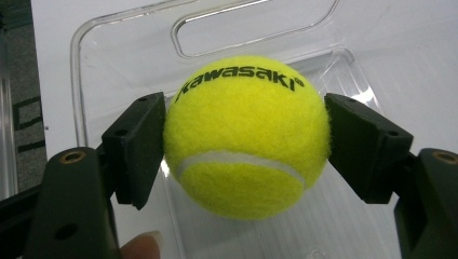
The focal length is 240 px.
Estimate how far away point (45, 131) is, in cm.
16.2
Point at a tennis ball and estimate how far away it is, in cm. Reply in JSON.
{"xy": [246, 126], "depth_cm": 7.9}
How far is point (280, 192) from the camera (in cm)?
8.6
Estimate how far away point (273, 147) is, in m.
0.079
